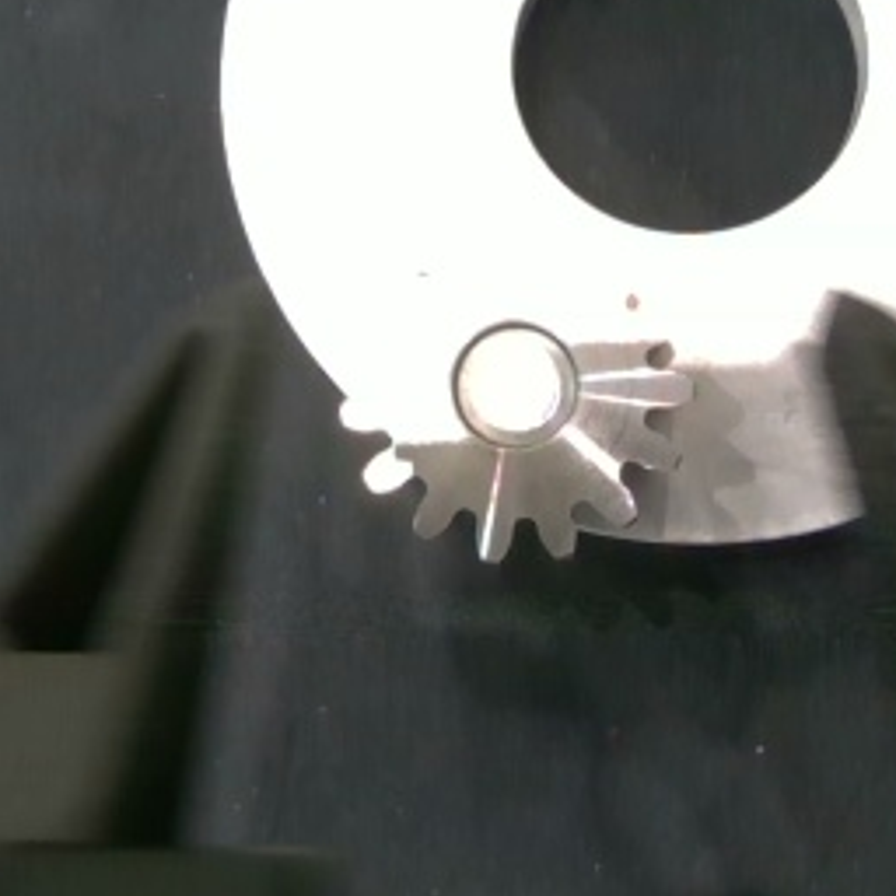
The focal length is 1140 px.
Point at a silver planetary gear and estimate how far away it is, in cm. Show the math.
Position in the image: (558, 400)
Endpoints: (425, 495), (672, 371)
Size in the image = √((672 − 425)² + (495 − 371)²) = 276 px
Physical size ≈ 3.4 cm
Distance = focal length × physical size / size in the image = 1140 × 3.4 / 276 = 14.0 cm
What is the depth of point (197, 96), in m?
0.180
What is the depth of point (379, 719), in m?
0.171
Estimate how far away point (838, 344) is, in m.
0.122
